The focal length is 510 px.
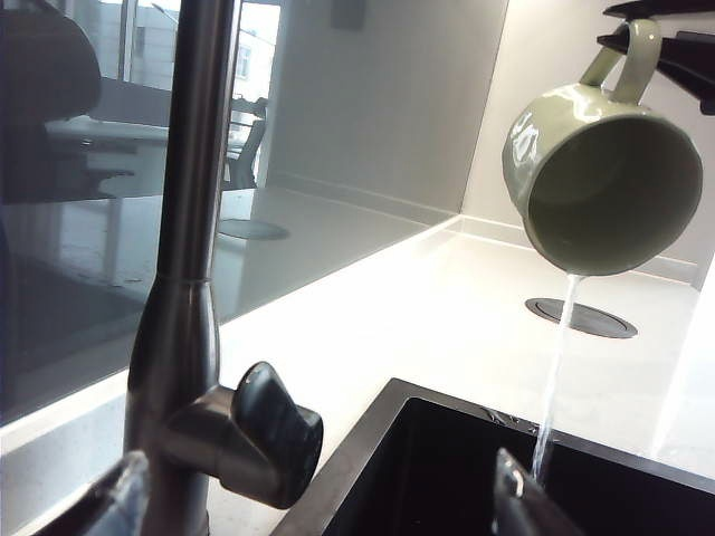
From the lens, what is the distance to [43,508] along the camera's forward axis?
0.26 m

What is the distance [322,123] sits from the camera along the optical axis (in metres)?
0.52

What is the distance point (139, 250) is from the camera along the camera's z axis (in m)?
0.32

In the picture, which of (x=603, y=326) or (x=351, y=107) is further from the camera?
(x=603, y=326)

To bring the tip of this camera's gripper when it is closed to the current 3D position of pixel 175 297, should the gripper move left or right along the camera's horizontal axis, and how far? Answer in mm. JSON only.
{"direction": "left", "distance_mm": 77}

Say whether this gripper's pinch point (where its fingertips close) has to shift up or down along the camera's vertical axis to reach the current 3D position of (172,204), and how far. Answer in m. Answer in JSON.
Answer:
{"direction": "up", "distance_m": 0.066}

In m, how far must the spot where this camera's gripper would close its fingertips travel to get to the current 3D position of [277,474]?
0.13

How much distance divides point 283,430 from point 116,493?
0.356ft

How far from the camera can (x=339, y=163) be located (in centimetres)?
57.7

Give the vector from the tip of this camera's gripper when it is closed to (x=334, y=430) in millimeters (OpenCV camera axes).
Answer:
(-15, 82, 284)

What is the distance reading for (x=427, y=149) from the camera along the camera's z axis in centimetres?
90.0

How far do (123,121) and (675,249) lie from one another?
1.26m

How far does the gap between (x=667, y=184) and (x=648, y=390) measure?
13.94 inches

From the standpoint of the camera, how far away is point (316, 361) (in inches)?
19.18

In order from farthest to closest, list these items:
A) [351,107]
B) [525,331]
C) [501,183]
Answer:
[501,183]
[525,331]
[351,107]

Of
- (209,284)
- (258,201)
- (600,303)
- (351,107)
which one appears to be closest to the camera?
(209,284)

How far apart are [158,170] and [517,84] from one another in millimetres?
1140

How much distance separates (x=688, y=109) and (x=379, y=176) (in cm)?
85.6

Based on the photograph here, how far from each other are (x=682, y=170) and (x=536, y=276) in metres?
0.79

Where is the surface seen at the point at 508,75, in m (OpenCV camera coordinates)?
(0.352, -0.482, 1.263)

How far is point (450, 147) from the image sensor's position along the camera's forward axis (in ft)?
3.49

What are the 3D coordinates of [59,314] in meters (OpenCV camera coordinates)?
(-0.166, 0.024, 0.276)

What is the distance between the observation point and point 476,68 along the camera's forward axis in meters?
1.10

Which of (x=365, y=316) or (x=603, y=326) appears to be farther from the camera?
(x=603, y=326)

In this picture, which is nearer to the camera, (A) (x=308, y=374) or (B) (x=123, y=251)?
(B) (x=123, y=251)

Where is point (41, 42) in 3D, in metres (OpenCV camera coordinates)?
(-0.147, -0.102, 0.229)

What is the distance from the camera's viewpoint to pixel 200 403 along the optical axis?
0.774 ft
